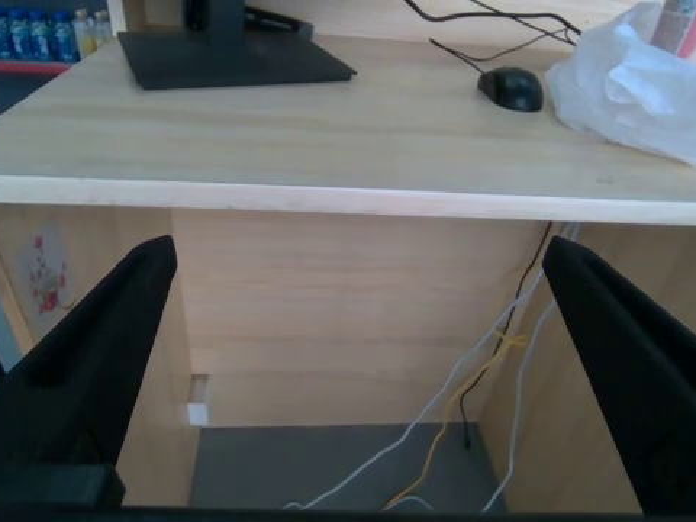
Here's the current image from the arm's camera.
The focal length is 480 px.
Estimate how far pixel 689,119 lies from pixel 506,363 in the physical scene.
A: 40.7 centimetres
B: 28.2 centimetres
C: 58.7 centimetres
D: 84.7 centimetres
D
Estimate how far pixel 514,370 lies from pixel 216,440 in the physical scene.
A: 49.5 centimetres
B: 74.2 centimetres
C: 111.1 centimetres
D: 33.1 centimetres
B
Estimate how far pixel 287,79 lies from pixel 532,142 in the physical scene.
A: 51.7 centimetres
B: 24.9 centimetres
B
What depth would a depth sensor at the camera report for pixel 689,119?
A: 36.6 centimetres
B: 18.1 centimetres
A
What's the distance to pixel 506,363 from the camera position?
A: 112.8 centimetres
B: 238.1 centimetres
A
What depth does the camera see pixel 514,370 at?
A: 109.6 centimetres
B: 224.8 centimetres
A
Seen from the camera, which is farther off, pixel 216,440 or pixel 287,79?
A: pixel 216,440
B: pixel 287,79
A
